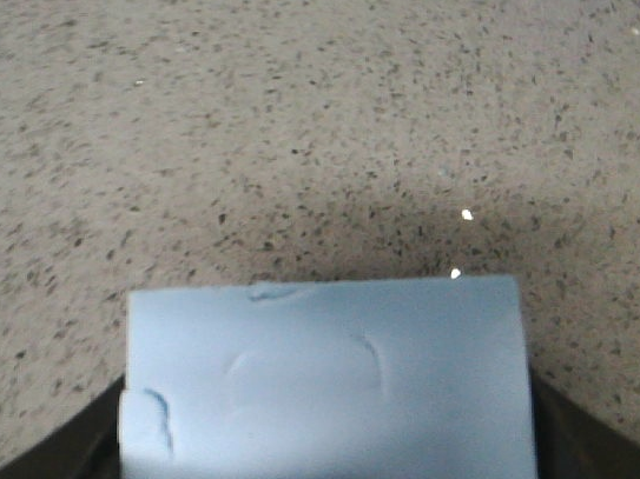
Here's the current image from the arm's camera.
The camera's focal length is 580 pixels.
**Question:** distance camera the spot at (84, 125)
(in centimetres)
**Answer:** It's about 17.8 centimetres away.

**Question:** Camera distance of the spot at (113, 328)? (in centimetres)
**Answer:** 16.0 centimetres from the camera.

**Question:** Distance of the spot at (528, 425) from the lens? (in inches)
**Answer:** The spot at (528, 425) sits about 3.3 inches away.

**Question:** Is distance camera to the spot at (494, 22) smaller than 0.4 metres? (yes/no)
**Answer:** yes

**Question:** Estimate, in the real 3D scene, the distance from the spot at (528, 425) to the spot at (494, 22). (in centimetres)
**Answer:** About 14.1 centimetres, straight-line.

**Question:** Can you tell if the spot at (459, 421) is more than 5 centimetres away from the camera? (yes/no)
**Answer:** yes

